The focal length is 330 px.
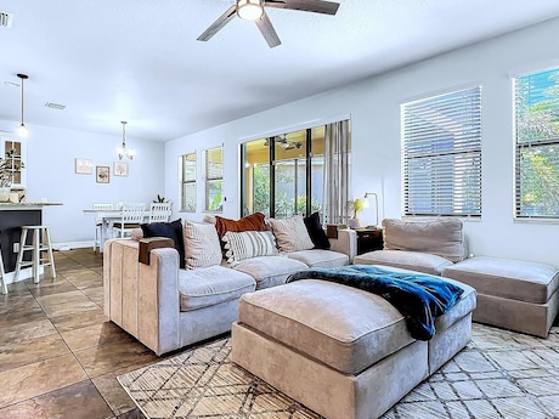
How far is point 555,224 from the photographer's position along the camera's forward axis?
127 inches

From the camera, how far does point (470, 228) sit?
12.3 feet

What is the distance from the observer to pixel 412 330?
177 cm

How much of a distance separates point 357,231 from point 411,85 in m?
1.95

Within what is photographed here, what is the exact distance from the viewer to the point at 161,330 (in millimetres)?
2159

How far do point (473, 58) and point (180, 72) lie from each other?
3.45 meters

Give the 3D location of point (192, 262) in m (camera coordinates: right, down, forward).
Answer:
(-0.76, 0.46, 2.80)

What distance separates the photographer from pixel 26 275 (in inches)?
171

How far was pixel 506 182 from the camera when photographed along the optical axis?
347 centimetres

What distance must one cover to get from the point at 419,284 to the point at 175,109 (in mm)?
5220

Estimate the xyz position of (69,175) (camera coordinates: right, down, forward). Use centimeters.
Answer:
(-477, -78, 710)

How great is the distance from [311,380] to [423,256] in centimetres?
221

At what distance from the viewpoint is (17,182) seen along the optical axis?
6.20m

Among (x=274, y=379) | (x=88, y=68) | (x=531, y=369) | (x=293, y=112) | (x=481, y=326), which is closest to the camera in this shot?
(x=274, y=379)

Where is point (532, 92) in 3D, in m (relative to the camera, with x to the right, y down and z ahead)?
(2.49, -1.16, 3.32)

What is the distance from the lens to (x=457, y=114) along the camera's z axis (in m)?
3.82

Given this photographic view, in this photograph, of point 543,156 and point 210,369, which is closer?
point 210,369

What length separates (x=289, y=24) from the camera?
3065 mm

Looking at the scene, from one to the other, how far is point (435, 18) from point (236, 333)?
323 centimetres

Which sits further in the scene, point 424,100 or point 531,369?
point 424,100

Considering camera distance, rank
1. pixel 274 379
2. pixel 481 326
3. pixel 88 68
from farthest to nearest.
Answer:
pixel 88 68, pixel 481 326, pixel 274 379

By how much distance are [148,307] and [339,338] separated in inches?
54.0

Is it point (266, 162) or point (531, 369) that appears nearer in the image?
point (531, 369)
